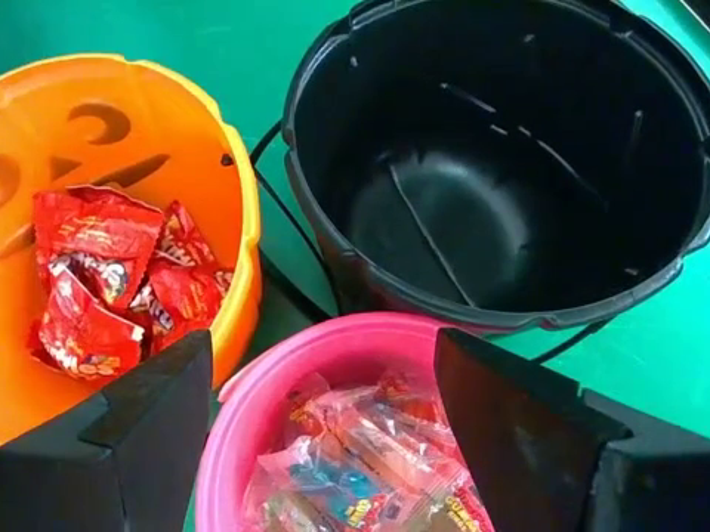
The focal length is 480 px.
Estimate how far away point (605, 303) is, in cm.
17.1
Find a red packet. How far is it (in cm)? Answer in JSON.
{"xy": [89, 339], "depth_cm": 26.3}
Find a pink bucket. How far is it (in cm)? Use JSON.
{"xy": [361, 345], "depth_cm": 21.1}
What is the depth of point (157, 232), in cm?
28.5
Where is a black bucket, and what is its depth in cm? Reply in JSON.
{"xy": [509, 155], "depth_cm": 30.9}
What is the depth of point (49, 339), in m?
0.266
